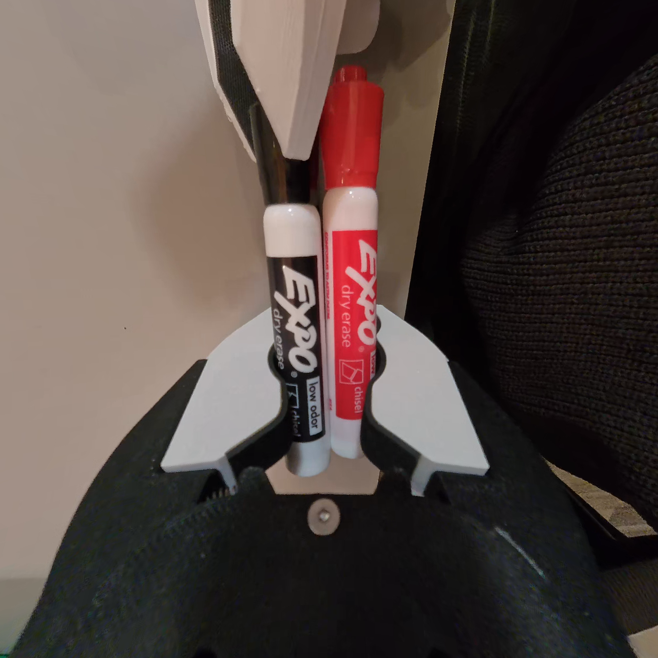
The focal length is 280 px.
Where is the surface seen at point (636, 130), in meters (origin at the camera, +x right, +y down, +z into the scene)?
(0.146, -0.094, 0.131)

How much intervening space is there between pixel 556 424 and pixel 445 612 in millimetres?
195

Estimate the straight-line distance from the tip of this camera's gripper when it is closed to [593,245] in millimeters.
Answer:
148

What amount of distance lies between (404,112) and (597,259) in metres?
0.130

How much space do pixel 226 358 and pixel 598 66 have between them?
0.270 metres

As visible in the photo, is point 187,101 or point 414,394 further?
point 187,101

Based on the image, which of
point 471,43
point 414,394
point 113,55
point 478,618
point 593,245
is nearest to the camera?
point 478,618

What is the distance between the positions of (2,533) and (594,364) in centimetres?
40.0

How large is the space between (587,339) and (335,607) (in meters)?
0.194

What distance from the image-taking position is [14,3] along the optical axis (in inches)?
4.45

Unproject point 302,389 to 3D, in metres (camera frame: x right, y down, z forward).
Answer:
(-0.009, 0.020, 0.092)

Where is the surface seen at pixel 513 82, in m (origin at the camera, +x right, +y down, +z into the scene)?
(0.133, -0.177, 0.199)

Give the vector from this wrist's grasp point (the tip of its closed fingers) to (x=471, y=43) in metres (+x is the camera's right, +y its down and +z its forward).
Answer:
(0.100, -0.189, 0.046)

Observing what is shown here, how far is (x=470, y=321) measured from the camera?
8.62 inches

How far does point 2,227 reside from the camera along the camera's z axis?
13.6cm

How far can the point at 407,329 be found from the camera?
0.109m

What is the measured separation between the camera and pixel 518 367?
19.1 centimetres

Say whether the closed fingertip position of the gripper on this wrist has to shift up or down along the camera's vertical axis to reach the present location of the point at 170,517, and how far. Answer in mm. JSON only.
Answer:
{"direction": "down", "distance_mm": 45}

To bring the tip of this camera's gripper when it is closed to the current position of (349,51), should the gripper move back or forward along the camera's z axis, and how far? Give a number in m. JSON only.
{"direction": "back", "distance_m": 0.047}

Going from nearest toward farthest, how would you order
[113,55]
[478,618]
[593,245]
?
1. [478,618]
2. [113,55]
3. [593,245]

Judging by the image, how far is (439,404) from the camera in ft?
0.253

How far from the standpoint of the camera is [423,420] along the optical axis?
72 mm

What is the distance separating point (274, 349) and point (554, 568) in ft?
0.278

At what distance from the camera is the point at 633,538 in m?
0.246

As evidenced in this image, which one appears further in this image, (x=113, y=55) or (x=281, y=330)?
(x=113, y=55)

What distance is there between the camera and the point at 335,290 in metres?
0.086

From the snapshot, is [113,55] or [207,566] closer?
[207,566]
